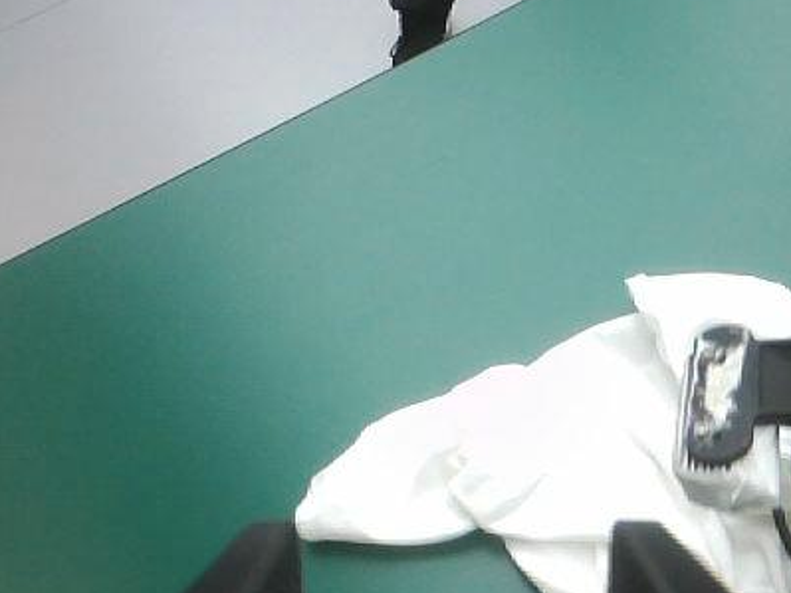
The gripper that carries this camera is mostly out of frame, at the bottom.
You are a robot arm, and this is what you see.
Operator: My fingers vs the T-shirt at x=520, y=451: how far apart, left to right (metres)? Count right as positive.
Robot: +0.041
Operator: How far forward is the T-shirt at x=520, y=451, measured from the fingertips along where the gripper points (metres)?
Robot: 0.380
